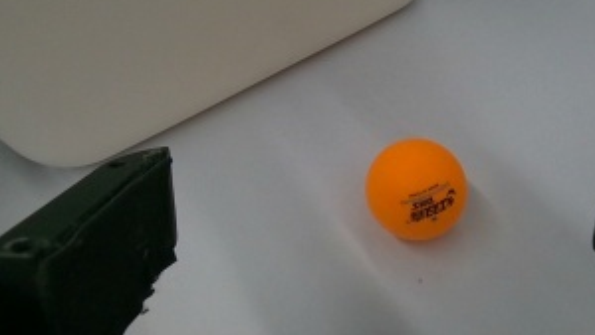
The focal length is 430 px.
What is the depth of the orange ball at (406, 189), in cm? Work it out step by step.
Real span ≈ 3.7 cm
Endpoints: (367, 189), (467, 189)
Apparent span = 467 - 367 = 100 px
Depth = focal length × real span / apparent span = 430 × 3.7 / 100 = 15.9 cm
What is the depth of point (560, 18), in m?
0.26
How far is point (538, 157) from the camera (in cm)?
20.4
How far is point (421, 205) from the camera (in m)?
0.15
